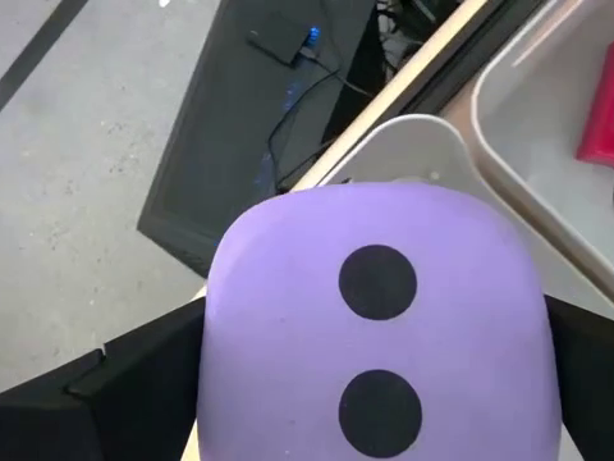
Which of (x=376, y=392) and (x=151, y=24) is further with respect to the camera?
(x=151, y=24)

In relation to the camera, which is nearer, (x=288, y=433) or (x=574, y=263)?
(x=288, y=433)

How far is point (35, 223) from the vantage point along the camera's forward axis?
127.1 cm

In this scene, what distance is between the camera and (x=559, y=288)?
0.20 meters

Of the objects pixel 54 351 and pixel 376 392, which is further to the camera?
pixel 54 351

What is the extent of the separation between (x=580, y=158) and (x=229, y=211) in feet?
1.62

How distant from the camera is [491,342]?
0.08m

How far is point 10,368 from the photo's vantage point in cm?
126.8

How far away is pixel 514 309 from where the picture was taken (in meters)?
0.08

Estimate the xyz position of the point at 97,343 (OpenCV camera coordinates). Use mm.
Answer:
(-594, 323, 1205)

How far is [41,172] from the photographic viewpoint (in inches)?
50.17

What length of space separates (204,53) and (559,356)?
2.190 ft

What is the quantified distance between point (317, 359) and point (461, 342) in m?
0.03

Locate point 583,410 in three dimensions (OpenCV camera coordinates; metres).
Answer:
(0.056, 0.036, 0.079)

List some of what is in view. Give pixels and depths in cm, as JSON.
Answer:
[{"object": "purple dotted die", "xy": [379, 319], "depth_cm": 8.6}]

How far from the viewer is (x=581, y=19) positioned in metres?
0.19

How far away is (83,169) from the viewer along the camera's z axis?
1.24 m

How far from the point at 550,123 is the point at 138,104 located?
1.21 meters
